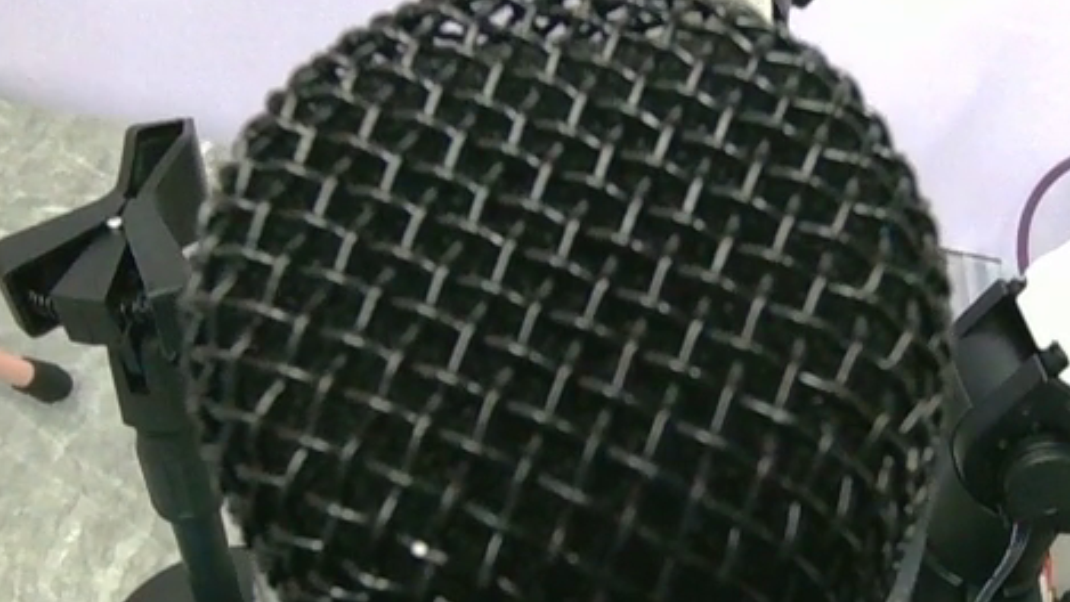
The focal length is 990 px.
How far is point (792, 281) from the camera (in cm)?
7.1
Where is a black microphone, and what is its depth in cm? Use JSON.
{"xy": [569, 302], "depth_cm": 7.0}
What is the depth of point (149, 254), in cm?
26.5
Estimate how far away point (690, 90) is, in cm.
7.3
